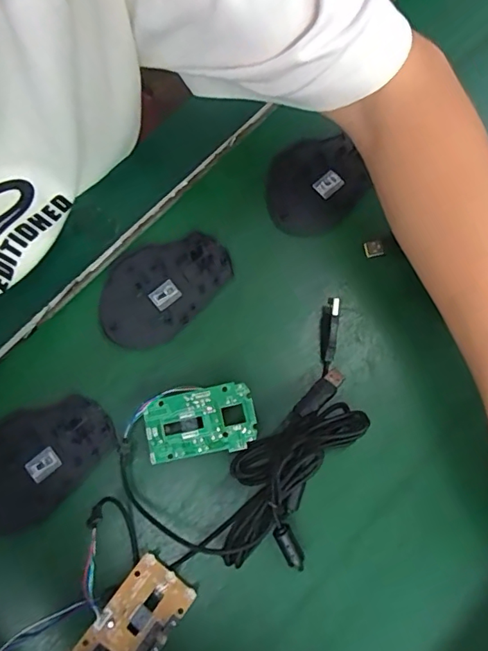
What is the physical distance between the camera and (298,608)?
0.322m

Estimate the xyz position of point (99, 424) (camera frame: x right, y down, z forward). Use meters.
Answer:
(-0.105, 0.072, 0.352)

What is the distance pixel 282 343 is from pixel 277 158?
162 mm

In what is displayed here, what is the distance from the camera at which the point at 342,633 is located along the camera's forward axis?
1.036 feet

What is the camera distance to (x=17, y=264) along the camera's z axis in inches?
13.19

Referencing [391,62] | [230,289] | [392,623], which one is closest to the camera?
[391,62]

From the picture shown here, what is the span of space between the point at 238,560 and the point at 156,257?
0.748 feet

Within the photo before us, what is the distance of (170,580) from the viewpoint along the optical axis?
12.82 inches

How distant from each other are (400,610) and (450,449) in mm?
110

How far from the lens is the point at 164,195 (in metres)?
0.399

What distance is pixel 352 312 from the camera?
37.4 centimetres

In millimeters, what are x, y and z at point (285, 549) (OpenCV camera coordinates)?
(27, 145, 314)

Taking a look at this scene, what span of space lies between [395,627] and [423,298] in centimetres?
23.0

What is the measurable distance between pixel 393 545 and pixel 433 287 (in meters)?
0.174

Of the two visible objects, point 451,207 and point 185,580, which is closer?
point 451,207

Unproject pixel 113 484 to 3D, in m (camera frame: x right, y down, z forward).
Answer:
(-0.092, 0.111, 0.339)

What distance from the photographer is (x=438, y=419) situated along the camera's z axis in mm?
346

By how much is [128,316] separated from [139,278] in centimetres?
3.2

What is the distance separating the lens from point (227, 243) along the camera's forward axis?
385 mm

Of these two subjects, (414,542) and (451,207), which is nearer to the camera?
(451,207)

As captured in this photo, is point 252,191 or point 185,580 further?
point 252,191

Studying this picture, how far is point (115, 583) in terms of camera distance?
32.4 cm

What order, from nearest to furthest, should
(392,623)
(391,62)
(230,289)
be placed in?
1. (391,62)
2. (392,623)
3. (230,289)
